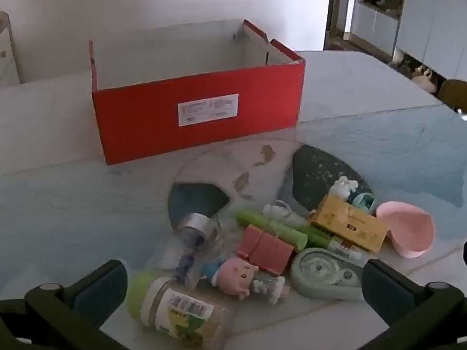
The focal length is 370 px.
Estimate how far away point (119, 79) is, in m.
0.572
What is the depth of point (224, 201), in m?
0.402
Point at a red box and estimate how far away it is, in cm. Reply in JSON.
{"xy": [176, 87], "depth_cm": 40.7}
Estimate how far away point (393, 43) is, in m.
2.571
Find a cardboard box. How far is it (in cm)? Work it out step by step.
Pixel: (347, 222)
Edge pixels: (342, 237), (357, 208)
Apparent size = √((357 − 342)² + (237 − 208)²) = 33 px
Real size ≈ 3.1 cm
Distance from the camera = focal length × real size ÷ apparent size = 370 × 3.1 ÷ 33 = 34.8 cm
